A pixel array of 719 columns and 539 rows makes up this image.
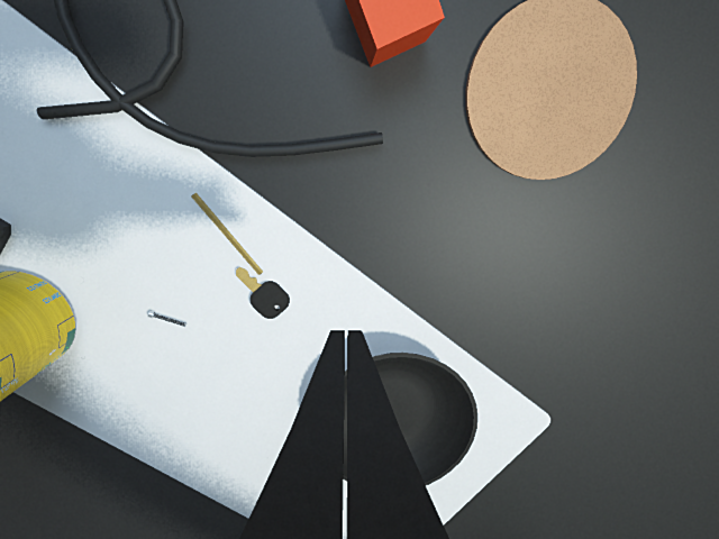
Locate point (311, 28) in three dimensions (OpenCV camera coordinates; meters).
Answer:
(-0.027, -0.136, 0.221)

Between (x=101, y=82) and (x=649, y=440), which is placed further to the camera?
(x=649, y=440)

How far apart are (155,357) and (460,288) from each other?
217mm

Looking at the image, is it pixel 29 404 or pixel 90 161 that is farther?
pixel 29 404

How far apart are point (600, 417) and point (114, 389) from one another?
367 mm

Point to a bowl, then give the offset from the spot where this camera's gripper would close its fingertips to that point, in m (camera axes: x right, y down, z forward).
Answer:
[426,411], offset (0.054, 0.083, 0.158)

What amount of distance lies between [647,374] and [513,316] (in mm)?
122

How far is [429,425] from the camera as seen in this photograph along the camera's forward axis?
0.962ft

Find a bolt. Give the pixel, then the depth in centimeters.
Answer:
(167,319), 26.0 centimeters

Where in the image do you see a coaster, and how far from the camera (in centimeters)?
(551, 87), 23.3 centimeters

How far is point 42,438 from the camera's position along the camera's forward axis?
0.288 metres

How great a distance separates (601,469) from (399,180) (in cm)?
29.4

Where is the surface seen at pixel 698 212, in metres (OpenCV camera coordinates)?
(0.230, -0.038, 0.265)

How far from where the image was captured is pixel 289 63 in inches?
8.89

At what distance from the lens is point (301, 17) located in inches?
8.64

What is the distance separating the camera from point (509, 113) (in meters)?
0.236

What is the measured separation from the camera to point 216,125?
233 mm

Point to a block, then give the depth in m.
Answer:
(393, 25), 0.186 m

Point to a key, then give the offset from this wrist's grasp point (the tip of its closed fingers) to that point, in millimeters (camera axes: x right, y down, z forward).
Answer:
(264, 294), offset (-58, -6, 126)

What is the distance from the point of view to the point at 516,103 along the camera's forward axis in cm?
23.5

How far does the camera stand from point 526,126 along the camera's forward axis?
0.784 feet

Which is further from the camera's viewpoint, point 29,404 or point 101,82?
point 29,404
